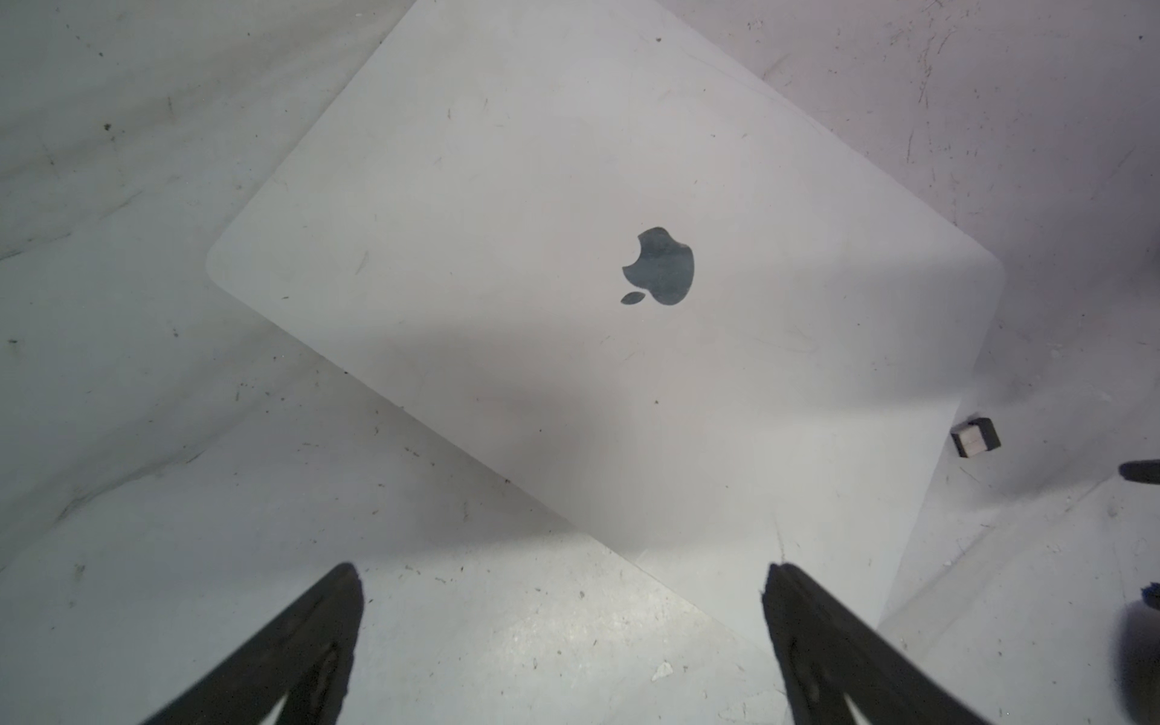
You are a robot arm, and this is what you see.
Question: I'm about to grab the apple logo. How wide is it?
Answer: Just about 0.026 m.

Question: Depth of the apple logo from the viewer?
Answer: Maybe 0.178 m.

